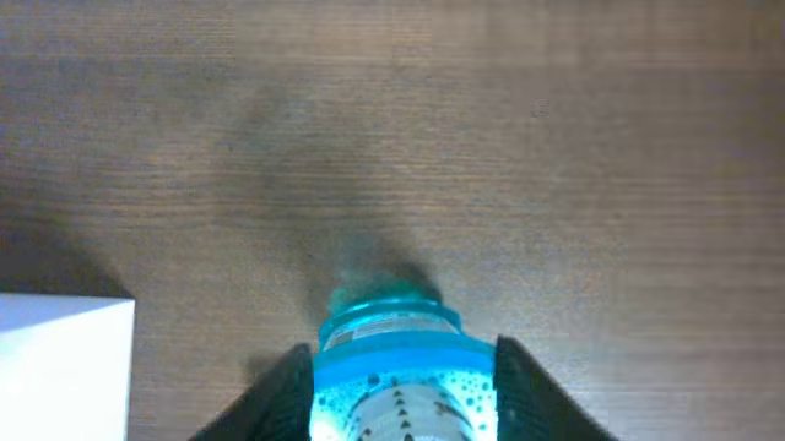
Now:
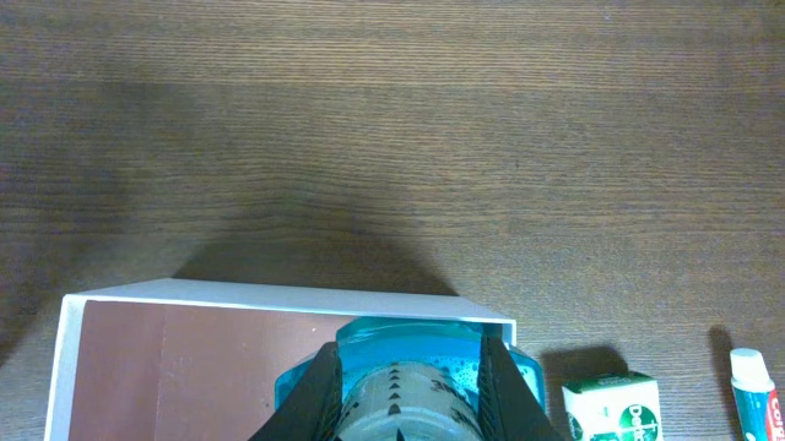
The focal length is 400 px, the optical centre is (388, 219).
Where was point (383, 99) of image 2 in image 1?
[81, 75]
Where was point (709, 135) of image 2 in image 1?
[471, 114]
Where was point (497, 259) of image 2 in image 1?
[202, 254]
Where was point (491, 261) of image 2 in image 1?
[194, 257]
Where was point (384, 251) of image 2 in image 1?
[74, 244]
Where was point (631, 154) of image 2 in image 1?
[370, 136]
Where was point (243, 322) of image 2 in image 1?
out of view
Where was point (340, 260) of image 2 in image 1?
[23, 252]
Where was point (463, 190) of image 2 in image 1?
[166, 177]
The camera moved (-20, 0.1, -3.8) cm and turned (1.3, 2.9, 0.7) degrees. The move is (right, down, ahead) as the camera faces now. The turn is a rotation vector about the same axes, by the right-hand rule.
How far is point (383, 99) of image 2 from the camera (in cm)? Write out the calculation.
Same point in image 1: (81, 75)
Lens distortion: small
Corrected for the turn = (81, 75) rotated by (-1.3, -2.9, -0.7) degrees = (48, 83)
Shift in x = 48 - 383 = -335 px
Pixels from centre = 48 - 388 = -340 px
Depth = (focal length · move right - pixels from centre · move ahead) / shift = (400 · (-20) - (-340) · (-3.8)) / (-335) = (-8000 - 1292) / (-335) = -9292 / (-335) = 27.7 cm
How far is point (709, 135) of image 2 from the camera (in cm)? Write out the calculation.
Same point in image 1: (471, 114)
Lens distortion: small
Corrected for the turn = (471, 114) rotated by (-1.3, -2.9, -0.7) degrees = (448, 124)
Shift in x = 448 - 709 = -261 px
Pixels from centre = 448 - 388 = 60 px
Depth = (focal length · move right - pixels from centre · move ahead) / shift = (400 · (-20) - 60 · (-3.8)) / (-261) = (-8000 - (-228)) / (-261) = -7772 / (-261) = 29.8 cm
